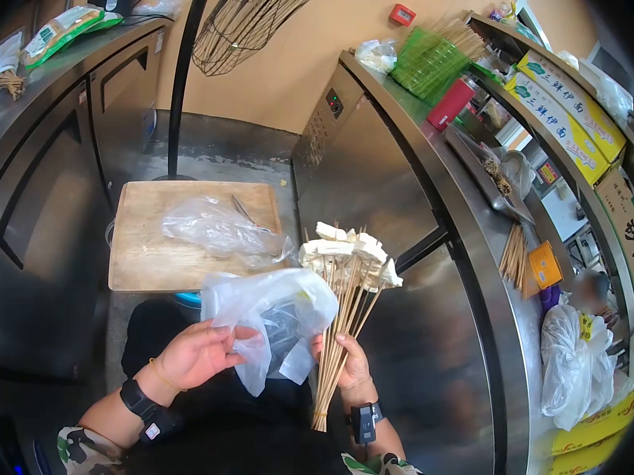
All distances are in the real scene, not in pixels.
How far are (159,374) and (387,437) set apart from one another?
361 millimetres

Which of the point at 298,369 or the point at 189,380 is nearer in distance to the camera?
the point at 189,380

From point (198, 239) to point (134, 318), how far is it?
0.253m

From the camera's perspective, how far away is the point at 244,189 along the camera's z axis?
0.716 m

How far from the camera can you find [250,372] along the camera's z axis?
0.324 meters

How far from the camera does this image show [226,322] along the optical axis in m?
0.264

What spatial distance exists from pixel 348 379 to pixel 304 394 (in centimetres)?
14.8

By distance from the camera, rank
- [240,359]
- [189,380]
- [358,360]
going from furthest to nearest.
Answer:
[358,360]
[240,359]
[189,380]

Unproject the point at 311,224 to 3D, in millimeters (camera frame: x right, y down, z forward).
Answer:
(-22, -54, 990)

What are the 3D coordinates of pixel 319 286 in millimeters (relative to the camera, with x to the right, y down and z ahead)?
(4, 62, 301)

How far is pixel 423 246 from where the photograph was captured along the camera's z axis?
1.580 ft

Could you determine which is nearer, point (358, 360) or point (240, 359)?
point (240, 359)

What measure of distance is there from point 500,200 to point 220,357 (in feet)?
1.934

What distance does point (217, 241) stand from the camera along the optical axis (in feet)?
1.625

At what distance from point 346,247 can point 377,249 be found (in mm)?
71

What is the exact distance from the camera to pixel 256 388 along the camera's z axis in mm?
325

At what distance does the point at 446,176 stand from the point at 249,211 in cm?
53.0

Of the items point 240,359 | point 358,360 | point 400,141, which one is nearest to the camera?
point 240,359

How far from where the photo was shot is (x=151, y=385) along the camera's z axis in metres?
0.202

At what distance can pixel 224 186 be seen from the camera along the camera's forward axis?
69.9 cm

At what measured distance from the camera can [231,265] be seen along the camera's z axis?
591 millimetres

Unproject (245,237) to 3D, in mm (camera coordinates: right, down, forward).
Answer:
(-156, 0, 521)

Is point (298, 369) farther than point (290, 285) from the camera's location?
Yes
